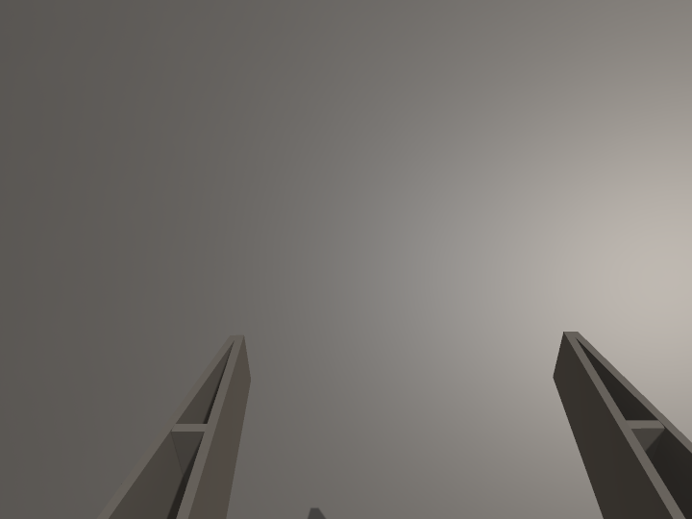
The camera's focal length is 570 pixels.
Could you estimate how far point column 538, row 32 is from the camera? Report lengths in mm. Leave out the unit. 356
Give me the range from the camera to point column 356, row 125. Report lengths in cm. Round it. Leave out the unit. 36
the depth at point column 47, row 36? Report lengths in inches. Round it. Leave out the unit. 16
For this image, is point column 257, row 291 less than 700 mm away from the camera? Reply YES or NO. YES
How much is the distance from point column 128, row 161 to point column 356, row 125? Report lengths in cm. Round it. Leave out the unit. 15
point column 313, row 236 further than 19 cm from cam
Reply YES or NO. YES
